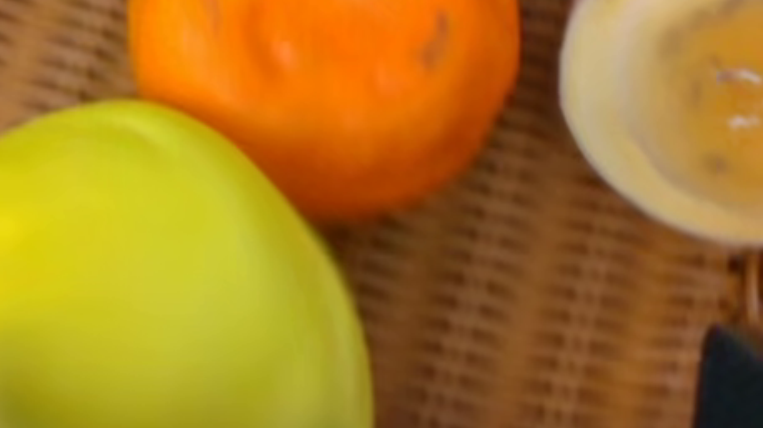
TCP lateral offset to the tan basket located at (490,340) ... 4.1 cm to the right
end effector lateral offset to the orange located at (327,22) ... 0.3 cm to the right
axial distance tip to the tan basket located at (490,340) ... 9.2 cm
camera depth of the orange located at (327,22) ... 17.7 cm
